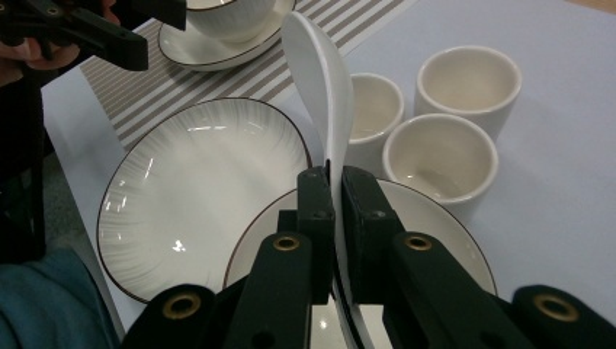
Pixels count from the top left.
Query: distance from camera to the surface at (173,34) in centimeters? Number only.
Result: 40.5
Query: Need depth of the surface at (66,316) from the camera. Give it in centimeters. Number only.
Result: 27.2
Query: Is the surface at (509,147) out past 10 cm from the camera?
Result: Yes.
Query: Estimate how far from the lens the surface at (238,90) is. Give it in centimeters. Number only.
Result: 35.4
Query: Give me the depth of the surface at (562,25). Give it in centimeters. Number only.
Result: 29.8
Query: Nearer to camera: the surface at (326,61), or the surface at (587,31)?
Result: surface at (326,61)
